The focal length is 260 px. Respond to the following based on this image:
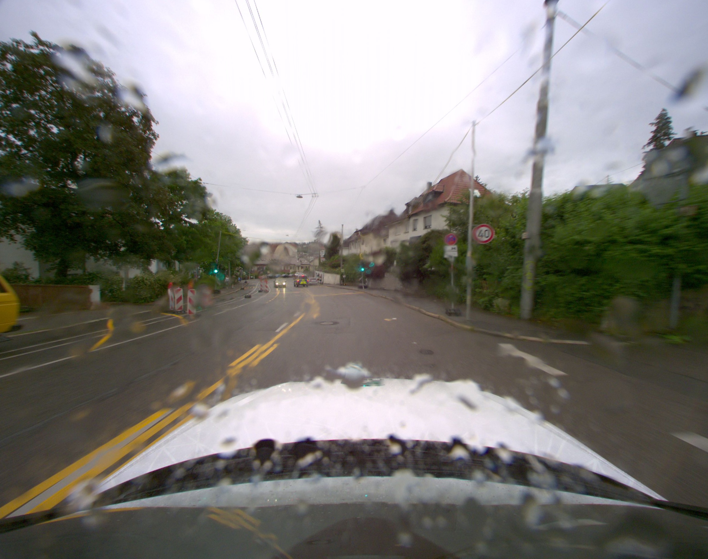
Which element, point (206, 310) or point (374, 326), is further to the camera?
point (206, 310)

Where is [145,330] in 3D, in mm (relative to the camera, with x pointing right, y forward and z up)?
(-6743, 8381, -1628)

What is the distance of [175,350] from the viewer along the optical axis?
5797 millimetres

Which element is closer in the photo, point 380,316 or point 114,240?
point 380,316

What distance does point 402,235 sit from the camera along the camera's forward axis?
34.9 meters

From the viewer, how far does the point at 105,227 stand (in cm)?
1704

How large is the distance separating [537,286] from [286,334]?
7645mm

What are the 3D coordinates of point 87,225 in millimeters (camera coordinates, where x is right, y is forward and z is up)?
(-16241, 15871, 3090)

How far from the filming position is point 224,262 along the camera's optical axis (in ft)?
124

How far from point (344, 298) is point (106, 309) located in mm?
12850

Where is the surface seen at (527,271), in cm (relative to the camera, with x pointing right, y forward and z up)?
(520, 820, 20)

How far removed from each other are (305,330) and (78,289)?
12962 mm

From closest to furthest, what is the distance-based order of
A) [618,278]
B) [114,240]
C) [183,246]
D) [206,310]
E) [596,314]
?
[618,278] < [596,314] < [206,310] < [114,240] < [183,246]

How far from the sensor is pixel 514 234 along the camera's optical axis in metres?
11.4

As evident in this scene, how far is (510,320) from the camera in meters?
8.00

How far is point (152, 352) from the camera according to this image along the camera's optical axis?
5.68m

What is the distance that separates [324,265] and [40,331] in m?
59.5

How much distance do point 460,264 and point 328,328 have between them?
818 cm

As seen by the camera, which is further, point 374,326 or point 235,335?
point 374,326

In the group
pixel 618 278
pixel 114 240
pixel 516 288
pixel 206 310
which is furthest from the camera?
pixel 114 240

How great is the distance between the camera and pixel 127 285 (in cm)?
1637

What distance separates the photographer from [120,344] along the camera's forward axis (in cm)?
652

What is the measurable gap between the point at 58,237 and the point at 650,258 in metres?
25.4
